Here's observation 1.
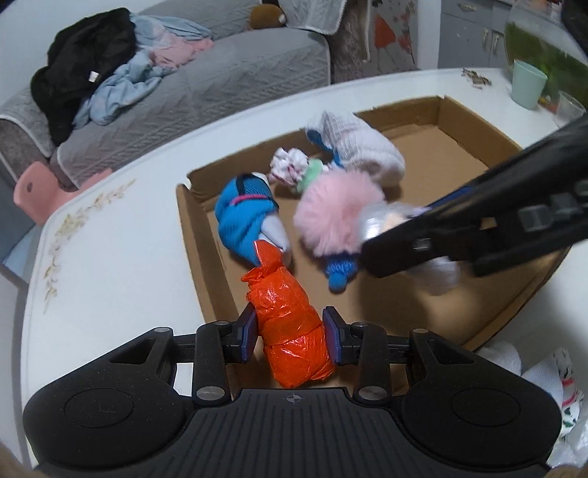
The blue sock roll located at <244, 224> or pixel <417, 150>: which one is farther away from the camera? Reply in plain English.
It would be pixel <417, 150>.
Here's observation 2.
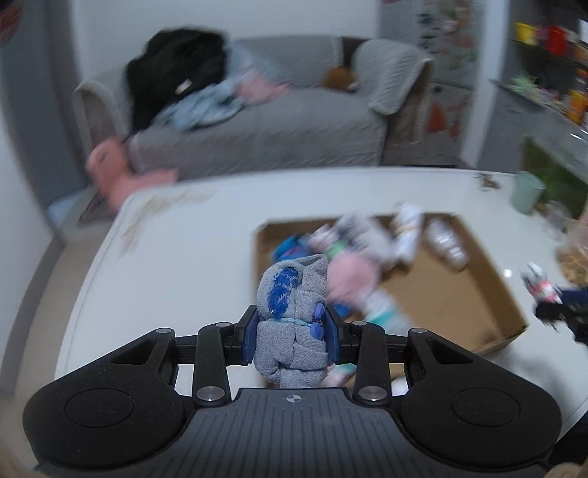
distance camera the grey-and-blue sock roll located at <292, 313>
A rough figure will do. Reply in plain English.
Depth: 13 cm.
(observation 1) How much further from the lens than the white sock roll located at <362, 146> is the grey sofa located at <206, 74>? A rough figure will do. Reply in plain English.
About 61 cm.
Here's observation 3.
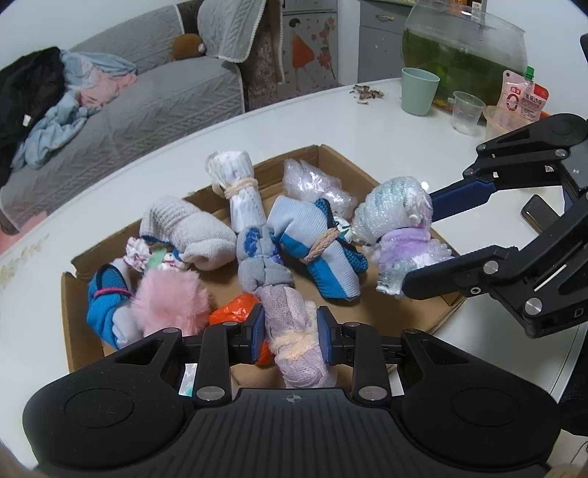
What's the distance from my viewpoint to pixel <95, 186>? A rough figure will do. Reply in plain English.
Around 38 cm.
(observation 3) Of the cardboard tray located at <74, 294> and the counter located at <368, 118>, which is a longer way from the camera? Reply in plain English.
the counter
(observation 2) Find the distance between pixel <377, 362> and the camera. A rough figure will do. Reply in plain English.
Around 8 cm.
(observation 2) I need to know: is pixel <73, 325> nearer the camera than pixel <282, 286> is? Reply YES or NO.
NO
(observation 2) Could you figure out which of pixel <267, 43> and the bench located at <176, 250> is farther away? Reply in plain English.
Pixel <267, 43> is farther.
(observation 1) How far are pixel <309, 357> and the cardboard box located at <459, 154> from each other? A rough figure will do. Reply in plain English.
roughly 28 cm
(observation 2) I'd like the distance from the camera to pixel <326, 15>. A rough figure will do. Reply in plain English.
I'd say 119 cm.
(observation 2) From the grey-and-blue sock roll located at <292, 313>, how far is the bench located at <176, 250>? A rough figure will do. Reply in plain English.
Looks like 35 cm.
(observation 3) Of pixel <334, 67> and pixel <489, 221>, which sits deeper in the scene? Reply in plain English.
Pixel <334, 67> lies farther out.
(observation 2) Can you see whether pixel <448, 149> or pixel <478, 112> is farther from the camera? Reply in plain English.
The farther one is pixel <448, 149>.
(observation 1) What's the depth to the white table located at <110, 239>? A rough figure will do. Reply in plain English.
Its depth is about 28 cm.
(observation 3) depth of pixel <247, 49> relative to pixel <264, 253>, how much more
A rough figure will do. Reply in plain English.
It's 61 cm deeper.
